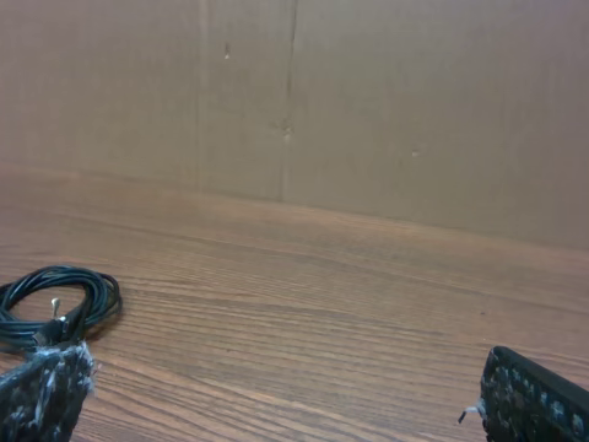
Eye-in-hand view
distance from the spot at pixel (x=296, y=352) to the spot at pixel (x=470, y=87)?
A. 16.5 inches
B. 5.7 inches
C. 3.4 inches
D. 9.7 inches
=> A
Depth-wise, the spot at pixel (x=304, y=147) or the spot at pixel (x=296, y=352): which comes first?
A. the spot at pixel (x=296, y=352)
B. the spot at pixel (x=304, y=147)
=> A
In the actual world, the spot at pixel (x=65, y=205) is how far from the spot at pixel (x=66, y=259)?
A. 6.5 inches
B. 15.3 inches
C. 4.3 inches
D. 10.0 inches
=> A
